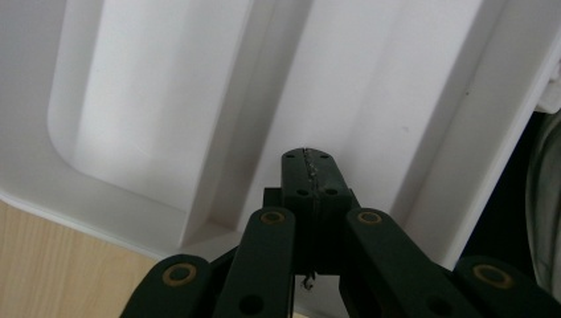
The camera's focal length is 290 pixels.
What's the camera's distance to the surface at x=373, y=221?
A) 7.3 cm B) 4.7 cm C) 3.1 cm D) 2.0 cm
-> A
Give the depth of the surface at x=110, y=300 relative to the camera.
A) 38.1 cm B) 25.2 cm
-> B
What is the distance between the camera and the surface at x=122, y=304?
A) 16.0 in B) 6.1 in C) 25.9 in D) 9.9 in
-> D
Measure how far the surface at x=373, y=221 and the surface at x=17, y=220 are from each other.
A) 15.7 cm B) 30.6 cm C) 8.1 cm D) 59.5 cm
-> B
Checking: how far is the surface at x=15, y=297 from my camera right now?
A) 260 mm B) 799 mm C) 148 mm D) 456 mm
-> A
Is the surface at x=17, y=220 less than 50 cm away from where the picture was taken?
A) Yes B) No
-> A
